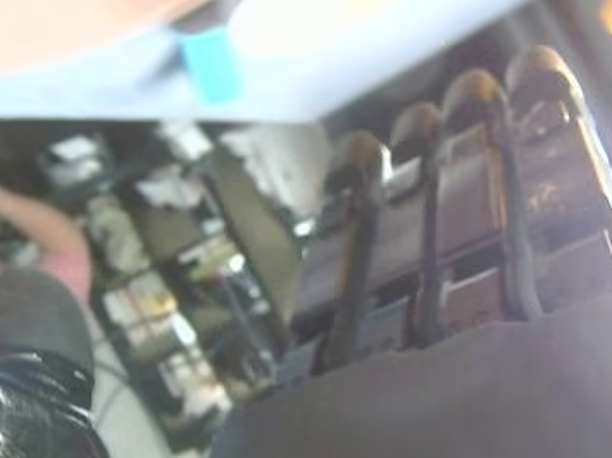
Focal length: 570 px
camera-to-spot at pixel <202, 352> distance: 271 cm
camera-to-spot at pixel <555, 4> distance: 81 cm
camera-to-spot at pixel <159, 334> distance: 277 cm
